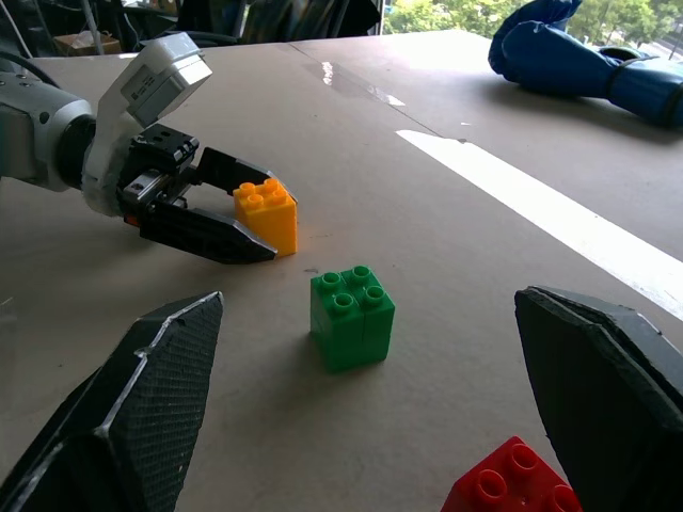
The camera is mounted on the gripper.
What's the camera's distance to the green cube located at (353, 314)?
Around 7.3 inches.
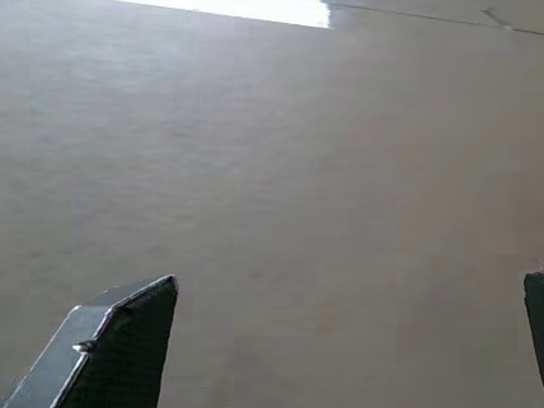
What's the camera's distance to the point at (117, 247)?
Around 5.9 inches.
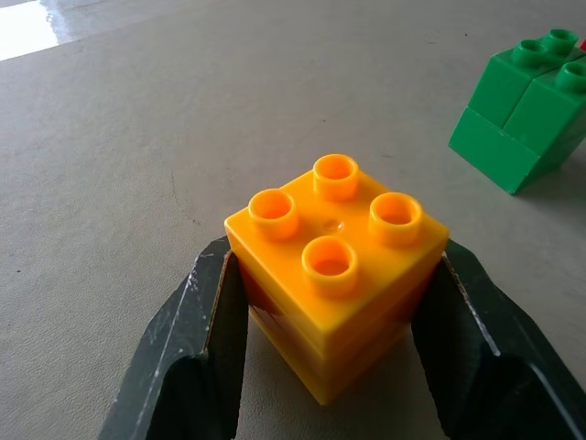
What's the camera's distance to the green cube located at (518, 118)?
Around 4.6 inches.
